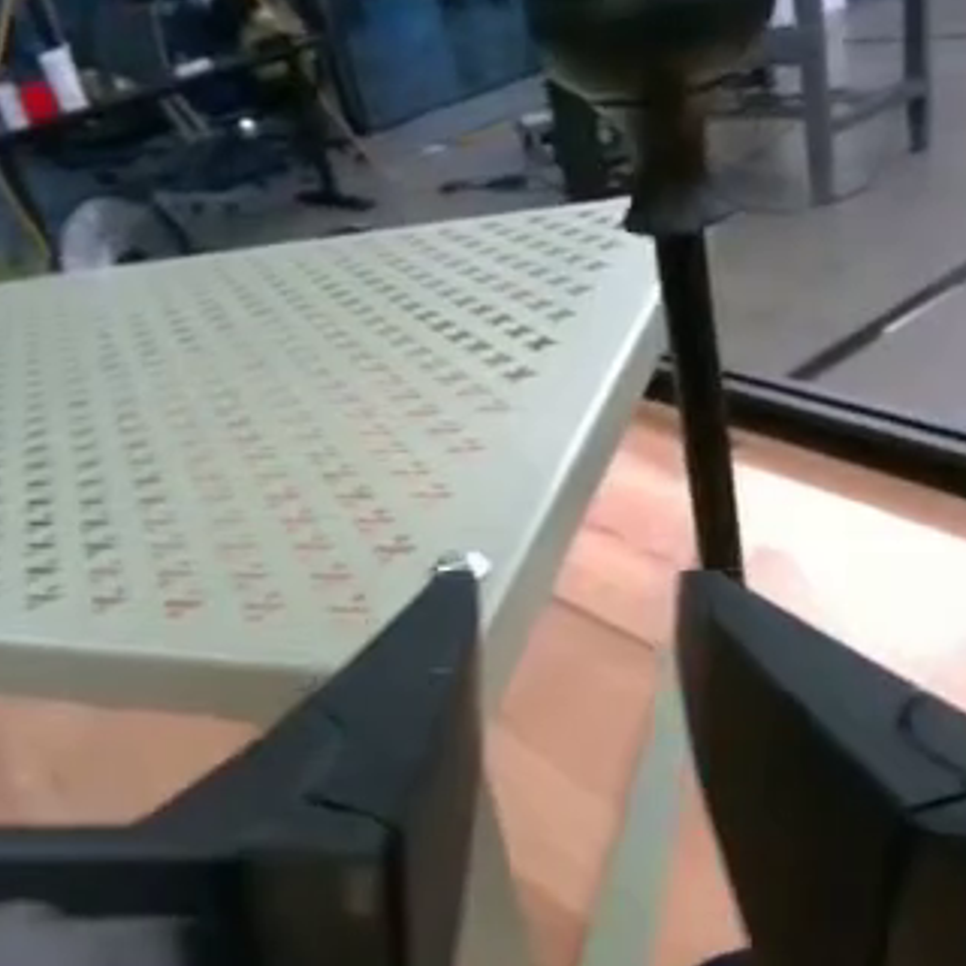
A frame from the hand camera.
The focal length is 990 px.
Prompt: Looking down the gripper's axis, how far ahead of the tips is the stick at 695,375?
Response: Roughly 1.4 cm

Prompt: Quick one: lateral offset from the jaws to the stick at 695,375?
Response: Right by 1.1 cm

